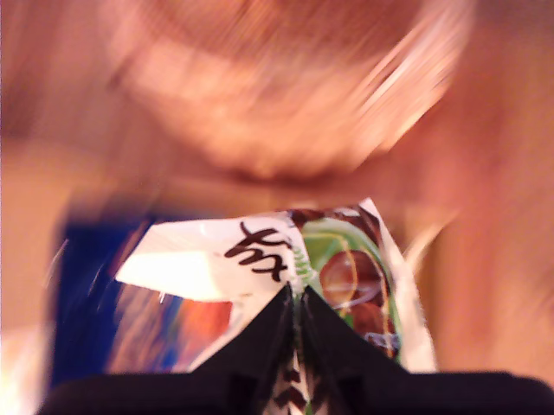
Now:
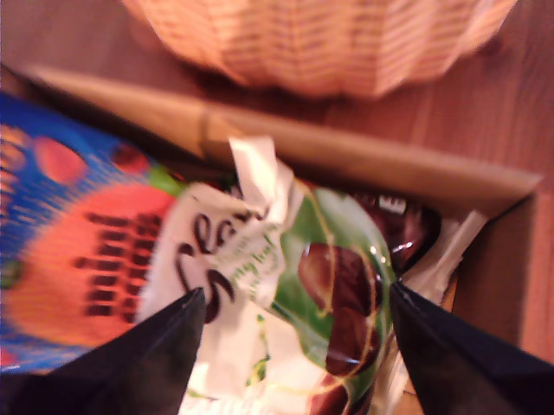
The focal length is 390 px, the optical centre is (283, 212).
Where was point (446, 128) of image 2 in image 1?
[409, 166]
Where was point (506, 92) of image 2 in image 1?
[445, 135]
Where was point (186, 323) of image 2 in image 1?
on the gripper
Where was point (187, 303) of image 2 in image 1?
on the gripper
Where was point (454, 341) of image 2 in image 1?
on the gripper
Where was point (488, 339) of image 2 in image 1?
on the gripper
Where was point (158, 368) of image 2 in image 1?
on the gripper
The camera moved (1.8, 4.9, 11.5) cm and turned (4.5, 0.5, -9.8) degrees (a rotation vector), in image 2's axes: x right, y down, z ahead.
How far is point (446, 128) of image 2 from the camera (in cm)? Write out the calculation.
Same point in image 1: (409, 166)
Lens distortion: small
With the camera's turn undone = (409, 166) rotated by (-4.5, -0.5, 9.8) degrees = (408, 218)
Parallax in y = 218 - 128 = 90 px
Pixels from centre = 218 - 212 = 6 px
Depth = (focal length * move down - pixels from centre * move ahead) / parallax = (390 * 4.9 - 6 * 11.5) / 90 = (1911 - 69) / 90 = 1842 / 90 = 20.5 cm
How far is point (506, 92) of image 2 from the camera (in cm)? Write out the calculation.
Same point in image 1: (445, 135)
Lens distortion: small
With the camera's turn undone = (445, 135) rotated by (-4.5, -0.5, 9.8) degrees = (448, 194)
Parallax in y = 194 - 92 = 102 px
Pixels from centre = 194 - 212 = -18 px
Depth = (focal length * move down - pixels from centre * move ahead) / parallax = (390 * 4.9 - (-18) * 11.5) / 102 = (1911 - (-207)) / 102 = 2118 / 102 = 20.8 cm
